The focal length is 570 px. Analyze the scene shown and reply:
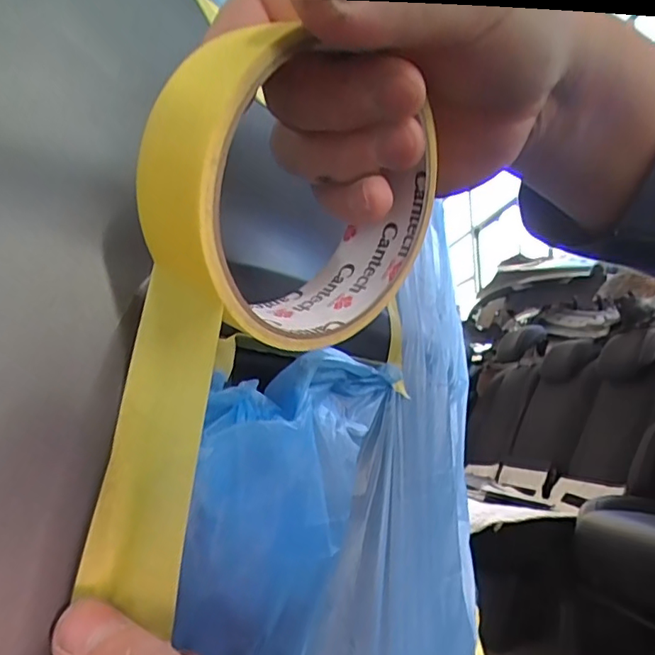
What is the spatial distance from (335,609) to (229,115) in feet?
0.681

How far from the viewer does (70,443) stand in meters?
0.154

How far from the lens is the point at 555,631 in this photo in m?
1.343

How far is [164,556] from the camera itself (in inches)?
6.09

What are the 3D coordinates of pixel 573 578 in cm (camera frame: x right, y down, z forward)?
(59.4, 60.4, 136.7)

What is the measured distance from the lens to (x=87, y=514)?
156mm

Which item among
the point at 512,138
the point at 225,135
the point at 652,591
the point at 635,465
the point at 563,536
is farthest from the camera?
the point at 635,465

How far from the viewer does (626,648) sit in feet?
4.032

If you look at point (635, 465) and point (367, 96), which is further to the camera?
point (635, 465)

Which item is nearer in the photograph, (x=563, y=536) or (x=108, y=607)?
(x=108, y=607)

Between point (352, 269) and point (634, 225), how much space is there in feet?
0.417

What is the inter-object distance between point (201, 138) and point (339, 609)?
0.672 ft

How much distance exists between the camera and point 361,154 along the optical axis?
0.166 m

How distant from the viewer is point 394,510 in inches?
11.29

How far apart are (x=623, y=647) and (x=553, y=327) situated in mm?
1445

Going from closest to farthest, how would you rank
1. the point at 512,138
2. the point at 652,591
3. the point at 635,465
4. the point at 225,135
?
the point at 225,135 → the point at 512,138 → the point at 652,591 → the point at 635,465

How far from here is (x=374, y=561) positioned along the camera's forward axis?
0.266 metres

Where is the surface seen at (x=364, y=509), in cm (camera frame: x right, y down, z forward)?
(1.8, 8.7, 27.2)

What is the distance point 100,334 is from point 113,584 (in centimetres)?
7.0

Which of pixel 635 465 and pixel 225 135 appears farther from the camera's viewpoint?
pixel 635 465

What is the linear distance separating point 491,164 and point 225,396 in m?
0.123

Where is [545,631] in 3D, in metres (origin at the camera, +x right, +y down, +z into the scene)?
(0.518, 0.721, 1.347)

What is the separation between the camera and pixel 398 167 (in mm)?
169
